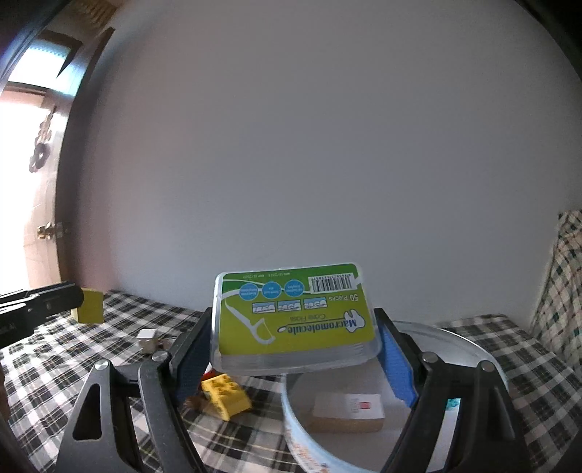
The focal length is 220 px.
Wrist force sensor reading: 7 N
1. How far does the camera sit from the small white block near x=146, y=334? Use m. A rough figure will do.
0.29 meters
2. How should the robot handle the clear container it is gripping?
Hold it by its sides with a gentle, steady grip so the plastic isn't crushed.
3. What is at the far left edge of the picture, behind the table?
It is an open door with a metal handle.
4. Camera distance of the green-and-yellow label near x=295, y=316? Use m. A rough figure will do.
0.09 meters
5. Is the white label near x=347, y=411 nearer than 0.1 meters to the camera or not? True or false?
false
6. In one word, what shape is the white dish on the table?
Round
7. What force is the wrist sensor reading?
7 N
